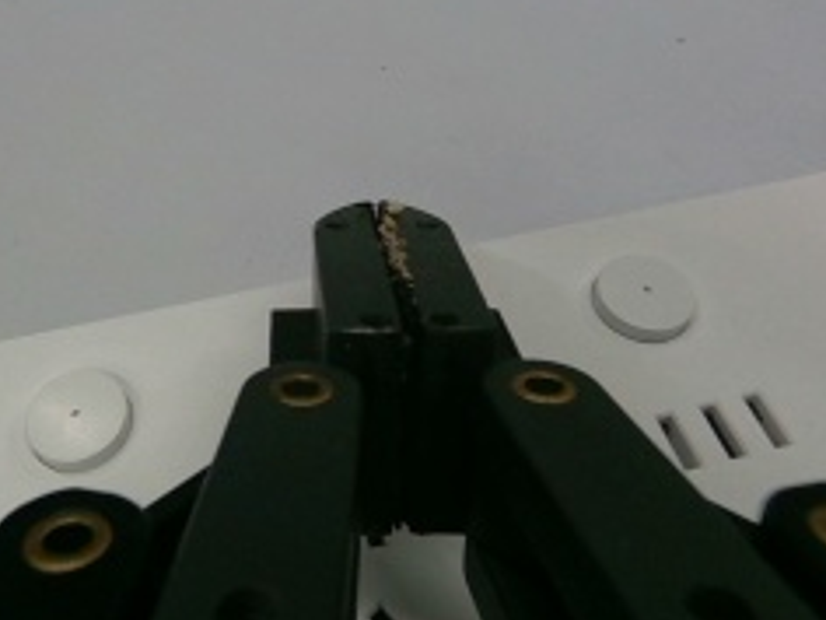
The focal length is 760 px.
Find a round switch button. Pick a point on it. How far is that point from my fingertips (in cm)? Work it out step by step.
Where the fingertips would meet: pixel (367, 306), depth ~ 11.2 cm
Round switch button: pixel (638, 288), depth ~ 11.4 cm
Ahead = object depth - fingertip depth = 11.4 - 11.2 = 0.2 cm
Right of the fingertips ~ 4.1 cm
Down from the fingertips ~ -0.3 cm
Distance = sqrt(ahead**2 + right**2 + down**2) = sqrt(0.2**2 + 4.1**2 + (-0.3)**2) = 4.1 cm
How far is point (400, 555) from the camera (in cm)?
8.0
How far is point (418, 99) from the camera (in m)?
0.199
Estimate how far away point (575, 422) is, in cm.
6.6
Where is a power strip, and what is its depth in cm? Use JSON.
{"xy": [806, 320], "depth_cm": 11.1}
